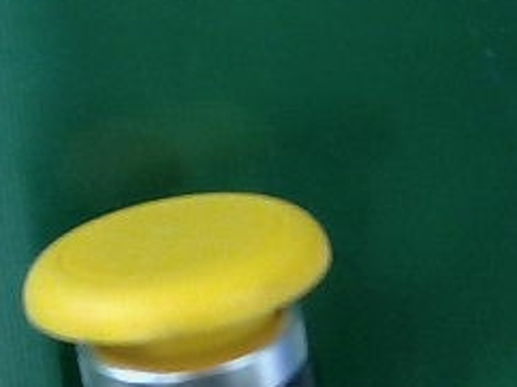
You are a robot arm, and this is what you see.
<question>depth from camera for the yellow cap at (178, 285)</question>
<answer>Looks like 12.4 cm.</answer>
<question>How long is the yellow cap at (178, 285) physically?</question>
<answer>Around 4.0 cm long.</answer>
